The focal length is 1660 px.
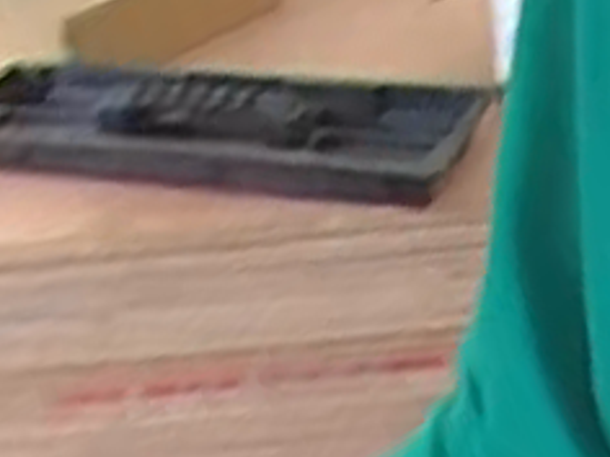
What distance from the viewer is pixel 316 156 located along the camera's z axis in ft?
3.60

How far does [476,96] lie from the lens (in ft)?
3.73

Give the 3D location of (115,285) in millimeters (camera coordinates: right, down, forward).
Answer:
(-124, 37, 1083)

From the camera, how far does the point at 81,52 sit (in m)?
1.26

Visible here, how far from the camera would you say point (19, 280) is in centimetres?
107.6

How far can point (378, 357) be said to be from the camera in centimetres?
113.1

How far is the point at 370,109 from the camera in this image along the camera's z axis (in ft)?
3.76

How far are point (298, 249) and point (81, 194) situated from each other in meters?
0.15

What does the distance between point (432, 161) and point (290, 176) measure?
93mm

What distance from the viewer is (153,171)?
3.634 feet

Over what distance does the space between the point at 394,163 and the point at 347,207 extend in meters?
0.04

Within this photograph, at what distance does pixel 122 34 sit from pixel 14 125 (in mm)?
161

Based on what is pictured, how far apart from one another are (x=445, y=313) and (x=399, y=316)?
3.2 centimetres

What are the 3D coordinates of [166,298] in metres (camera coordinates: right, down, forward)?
(-0.091, 0.046, 1.088)

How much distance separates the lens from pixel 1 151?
44.99 inches

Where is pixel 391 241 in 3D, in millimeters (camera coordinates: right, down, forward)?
(56, 8, 1080)

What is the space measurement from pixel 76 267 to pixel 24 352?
0.07 meters

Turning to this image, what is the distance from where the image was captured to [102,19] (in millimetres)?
1265
